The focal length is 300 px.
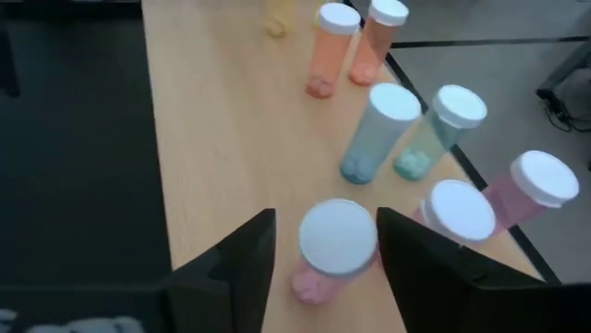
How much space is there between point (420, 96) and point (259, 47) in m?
1.851

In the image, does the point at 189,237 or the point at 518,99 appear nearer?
the point at 189,237

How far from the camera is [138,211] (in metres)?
0.308

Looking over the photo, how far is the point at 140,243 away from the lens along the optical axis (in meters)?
0.290

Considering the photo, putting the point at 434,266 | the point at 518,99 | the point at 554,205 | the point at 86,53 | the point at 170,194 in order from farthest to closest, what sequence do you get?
the point at 518,99, the point at 86,53, the point at 170,194, the point at 554,205, the point at 434,266

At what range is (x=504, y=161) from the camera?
5.488 ft

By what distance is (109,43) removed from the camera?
0.447 m

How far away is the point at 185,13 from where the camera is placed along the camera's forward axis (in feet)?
0.872

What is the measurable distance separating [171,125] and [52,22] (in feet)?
1.434

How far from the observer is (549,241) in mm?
1403

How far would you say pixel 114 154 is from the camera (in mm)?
340

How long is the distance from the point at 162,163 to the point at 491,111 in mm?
2226

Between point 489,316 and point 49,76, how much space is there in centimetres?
51.7

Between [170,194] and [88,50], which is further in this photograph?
[88,50]

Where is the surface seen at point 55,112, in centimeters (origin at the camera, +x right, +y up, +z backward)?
(-29.4, 6.8, -36.1)

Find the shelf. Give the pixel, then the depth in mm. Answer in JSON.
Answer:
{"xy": [223, 139], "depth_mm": 195}

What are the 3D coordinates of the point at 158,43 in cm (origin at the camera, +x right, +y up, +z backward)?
(-11.1, 9.9, -23.7)

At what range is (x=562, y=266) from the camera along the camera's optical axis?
133.4 cm
